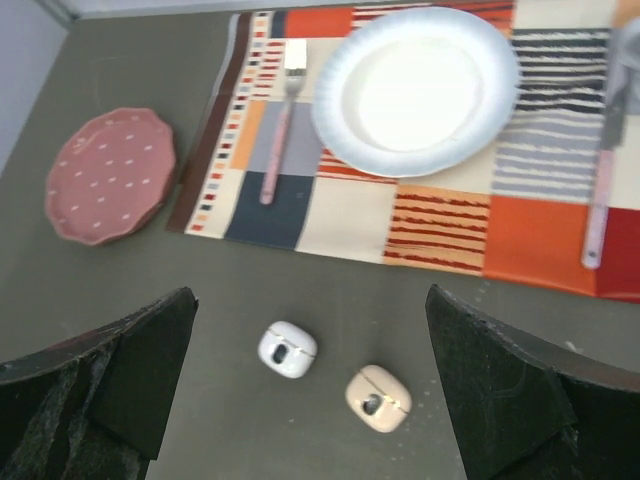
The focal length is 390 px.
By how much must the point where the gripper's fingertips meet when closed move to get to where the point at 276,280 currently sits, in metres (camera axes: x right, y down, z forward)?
(-0.043, 0.020, 0.270)

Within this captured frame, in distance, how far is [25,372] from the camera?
0.234 feet

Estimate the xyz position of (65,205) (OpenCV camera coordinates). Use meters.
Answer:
(-0.342, -0.051, 0.522)

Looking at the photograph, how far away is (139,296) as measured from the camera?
460 mm

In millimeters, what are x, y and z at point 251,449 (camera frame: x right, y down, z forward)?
(-65, 197, 373)

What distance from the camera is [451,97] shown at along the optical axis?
40.9 cm

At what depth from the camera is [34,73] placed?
0.669 metres

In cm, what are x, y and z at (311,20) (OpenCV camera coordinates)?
(-1.1, -29.2, 51.1)

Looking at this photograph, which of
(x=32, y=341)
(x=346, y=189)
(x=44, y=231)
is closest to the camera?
(x=346, y=189)

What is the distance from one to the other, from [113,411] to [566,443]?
9.4 centimetres

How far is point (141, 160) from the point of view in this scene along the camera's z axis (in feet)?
1.688

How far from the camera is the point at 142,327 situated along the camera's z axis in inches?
4.11

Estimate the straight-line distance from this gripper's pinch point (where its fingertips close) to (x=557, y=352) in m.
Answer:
0.084

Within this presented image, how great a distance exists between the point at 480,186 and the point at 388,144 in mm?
102

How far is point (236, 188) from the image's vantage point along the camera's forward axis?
0.469 meters

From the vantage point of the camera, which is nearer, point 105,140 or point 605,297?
point 605,297

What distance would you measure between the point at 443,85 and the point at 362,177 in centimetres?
13.0

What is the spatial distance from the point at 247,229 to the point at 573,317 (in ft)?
1.085

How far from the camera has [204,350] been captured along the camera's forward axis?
1.368 feet

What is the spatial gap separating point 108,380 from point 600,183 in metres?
0.415

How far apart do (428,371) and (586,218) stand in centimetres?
20.0

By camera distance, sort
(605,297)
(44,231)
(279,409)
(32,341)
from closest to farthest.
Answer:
(605,297)
(279,409)
(32,341)
(44,231)

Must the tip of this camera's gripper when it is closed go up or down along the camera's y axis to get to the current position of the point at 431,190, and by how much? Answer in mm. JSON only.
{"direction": "up", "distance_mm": 74}

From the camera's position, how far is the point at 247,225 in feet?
1.471

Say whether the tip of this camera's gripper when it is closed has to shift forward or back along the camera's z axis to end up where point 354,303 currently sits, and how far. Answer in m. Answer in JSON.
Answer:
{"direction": "forward", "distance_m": 0.241}

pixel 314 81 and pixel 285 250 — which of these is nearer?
pixel 285 250
